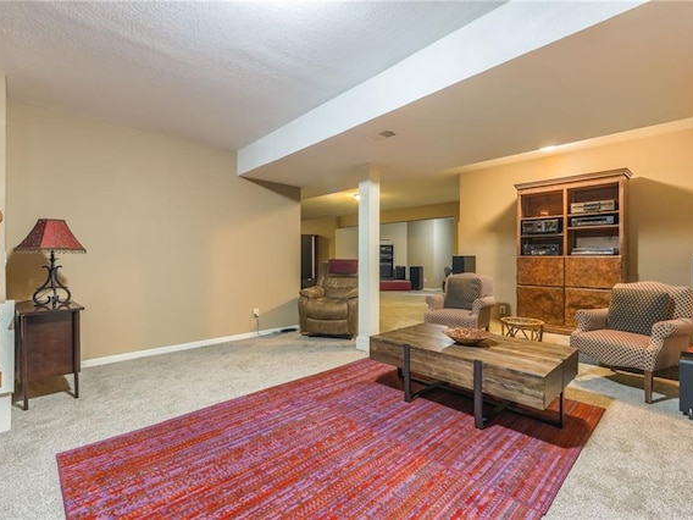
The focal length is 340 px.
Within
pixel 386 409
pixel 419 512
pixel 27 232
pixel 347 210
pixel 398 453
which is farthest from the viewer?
pixel 347 210

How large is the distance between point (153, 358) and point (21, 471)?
205cm

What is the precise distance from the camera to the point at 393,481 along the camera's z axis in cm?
166

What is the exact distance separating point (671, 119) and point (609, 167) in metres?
2.03

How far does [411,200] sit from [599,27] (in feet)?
20.2

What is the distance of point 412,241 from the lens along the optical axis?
491 inches

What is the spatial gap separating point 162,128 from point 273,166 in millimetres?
1236

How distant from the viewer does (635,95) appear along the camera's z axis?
7.51 ft

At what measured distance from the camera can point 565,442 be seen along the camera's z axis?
2000mm

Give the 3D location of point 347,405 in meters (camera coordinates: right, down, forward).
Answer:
(0.00, 1.06, 2.50)

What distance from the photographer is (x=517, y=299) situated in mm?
4976

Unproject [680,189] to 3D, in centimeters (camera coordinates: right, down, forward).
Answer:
(391, -82, 404)

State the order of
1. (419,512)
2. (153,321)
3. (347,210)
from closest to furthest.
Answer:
(419,512)
(153,321)
(347,210)

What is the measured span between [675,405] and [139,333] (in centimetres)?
483

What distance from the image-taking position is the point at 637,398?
2.61 m

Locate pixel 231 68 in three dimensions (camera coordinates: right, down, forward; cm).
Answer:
(-85, -142, 256)

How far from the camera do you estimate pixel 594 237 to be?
4722 mm

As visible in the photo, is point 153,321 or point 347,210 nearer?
point 153,321

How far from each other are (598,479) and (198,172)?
179 inches

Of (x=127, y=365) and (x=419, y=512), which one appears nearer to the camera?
(x=419, y=512)

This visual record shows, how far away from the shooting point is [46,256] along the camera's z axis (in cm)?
331

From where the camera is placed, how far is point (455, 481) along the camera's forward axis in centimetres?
166
